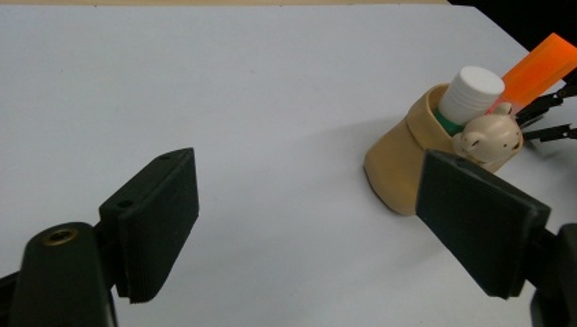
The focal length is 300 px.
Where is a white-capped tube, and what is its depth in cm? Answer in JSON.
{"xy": [472, 87], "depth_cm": 16.4}
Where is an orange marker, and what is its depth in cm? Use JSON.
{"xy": [540, 67], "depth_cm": 18.2}
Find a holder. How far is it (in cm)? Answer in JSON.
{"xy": [400, 164], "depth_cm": 20.8}
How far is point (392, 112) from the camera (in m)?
0.30
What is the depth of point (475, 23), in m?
0.49
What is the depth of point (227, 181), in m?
0.21
